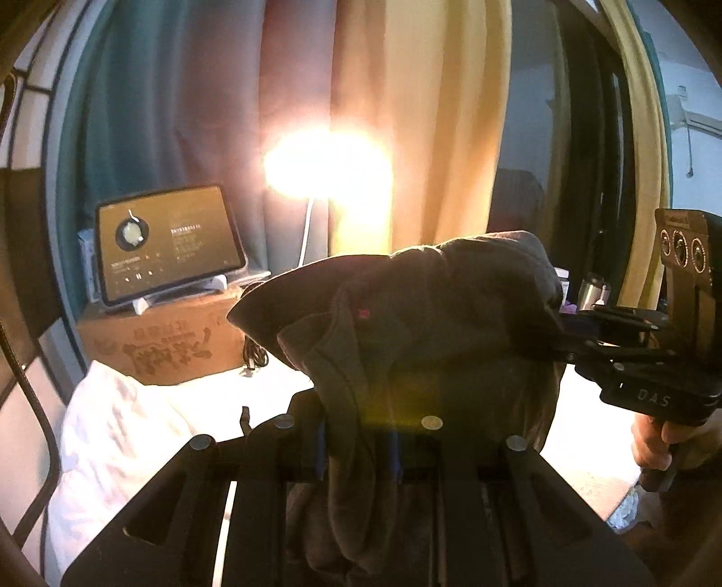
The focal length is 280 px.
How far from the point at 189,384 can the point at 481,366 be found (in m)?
0.411

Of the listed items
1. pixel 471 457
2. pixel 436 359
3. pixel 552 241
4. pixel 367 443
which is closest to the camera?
pixel 471 457

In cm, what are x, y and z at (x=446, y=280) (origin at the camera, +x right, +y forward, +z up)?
(4.4, 13.6, 0.9)

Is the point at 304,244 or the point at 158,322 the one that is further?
the point at 304,244

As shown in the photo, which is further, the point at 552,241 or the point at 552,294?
the point at 552,241

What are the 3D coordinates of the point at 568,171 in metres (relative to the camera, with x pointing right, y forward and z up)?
(0.997, 0.931, 0.603)

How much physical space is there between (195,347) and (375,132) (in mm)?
438

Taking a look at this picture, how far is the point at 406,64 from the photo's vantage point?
0.342 m

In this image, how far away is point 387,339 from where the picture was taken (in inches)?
4.50

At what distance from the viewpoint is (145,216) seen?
0.321 meters

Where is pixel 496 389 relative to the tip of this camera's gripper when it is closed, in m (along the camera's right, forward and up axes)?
(0.076, 0.004, -0.015)

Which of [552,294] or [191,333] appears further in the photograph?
[191,333]

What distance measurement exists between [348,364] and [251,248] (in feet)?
1.350

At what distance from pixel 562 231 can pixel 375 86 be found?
118.8cm

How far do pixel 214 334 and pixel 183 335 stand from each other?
0.050 m

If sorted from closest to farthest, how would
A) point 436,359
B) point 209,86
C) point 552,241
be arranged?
point 436,359, point 209,86, point 552,241

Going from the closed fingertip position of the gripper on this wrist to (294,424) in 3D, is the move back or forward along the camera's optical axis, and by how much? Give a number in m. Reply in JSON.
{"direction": "back", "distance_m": 0.052}

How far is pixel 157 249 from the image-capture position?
1.072ft

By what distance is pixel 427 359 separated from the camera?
123 millimetres

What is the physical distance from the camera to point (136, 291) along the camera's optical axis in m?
0.295

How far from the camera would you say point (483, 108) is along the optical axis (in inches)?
16.56

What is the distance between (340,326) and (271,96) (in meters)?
0.416

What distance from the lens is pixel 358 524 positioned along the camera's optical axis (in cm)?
7.8

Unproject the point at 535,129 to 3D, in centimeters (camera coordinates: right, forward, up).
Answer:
(70.9, 79.2, 67.7)

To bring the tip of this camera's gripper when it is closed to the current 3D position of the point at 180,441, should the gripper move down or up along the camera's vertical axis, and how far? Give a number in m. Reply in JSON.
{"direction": "down", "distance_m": 0.130}

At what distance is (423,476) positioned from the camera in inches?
2.58

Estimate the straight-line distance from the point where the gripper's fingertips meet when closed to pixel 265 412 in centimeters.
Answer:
27.7
